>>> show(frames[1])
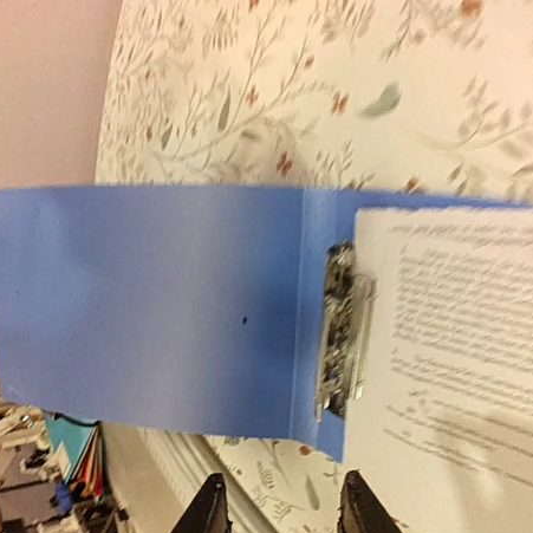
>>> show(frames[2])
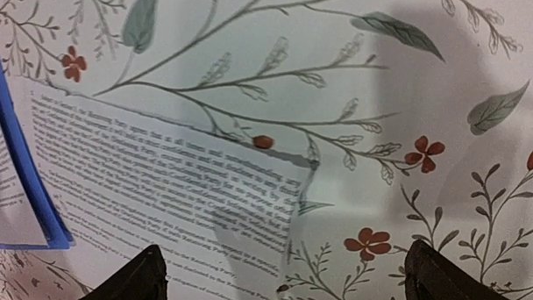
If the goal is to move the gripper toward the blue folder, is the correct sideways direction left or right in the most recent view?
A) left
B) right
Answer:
A)
